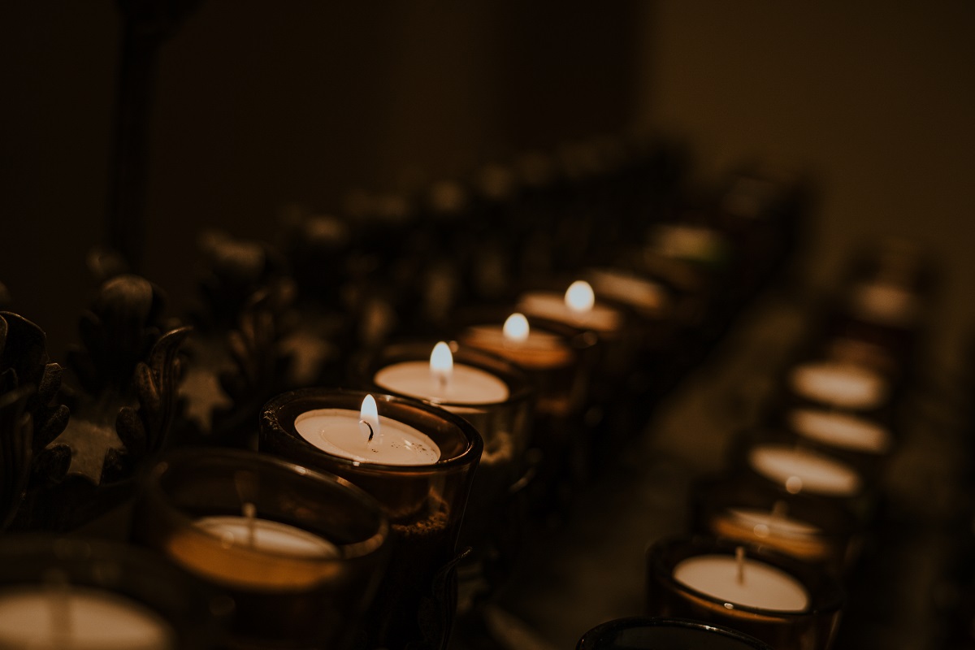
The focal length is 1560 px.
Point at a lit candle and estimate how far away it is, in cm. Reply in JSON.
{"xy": [366, 435], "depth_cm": 41.5}
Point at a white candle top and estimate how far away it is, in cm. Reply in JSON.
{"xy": [269, 537], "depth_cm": 37.1}
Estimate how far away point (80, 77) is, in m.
0.569
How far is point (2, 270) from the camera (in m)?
0.545
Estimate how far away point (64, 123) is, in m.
0.566
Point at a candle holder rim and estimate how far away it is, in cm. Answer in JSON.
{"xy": [288, 467], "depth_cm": 36.8}
